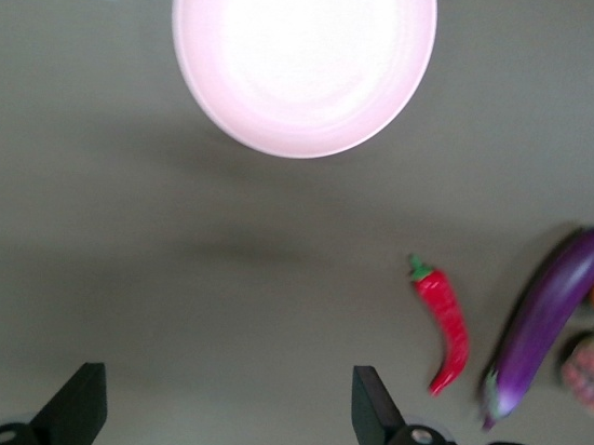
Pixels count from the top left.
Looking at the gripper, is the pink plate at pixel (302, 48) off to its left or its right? right
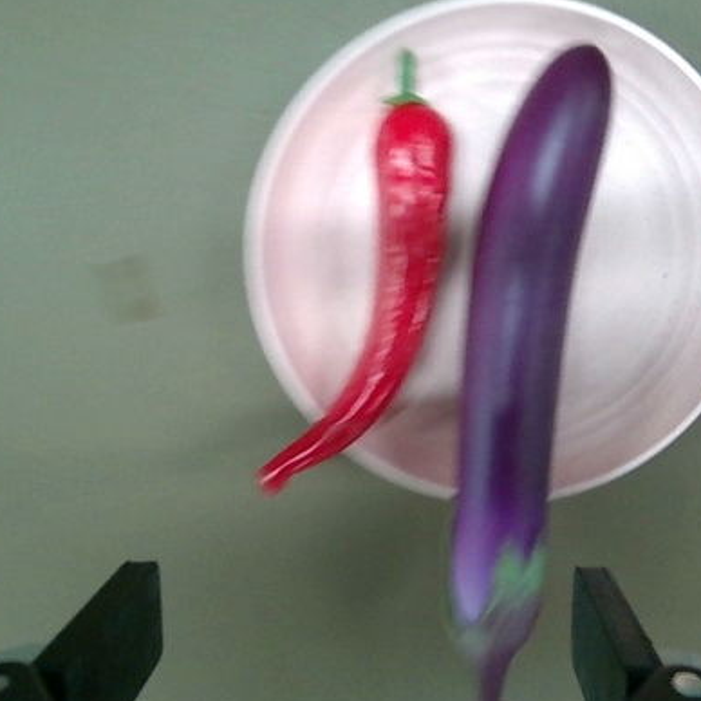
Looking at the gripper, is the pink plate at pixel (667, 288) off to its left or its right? right
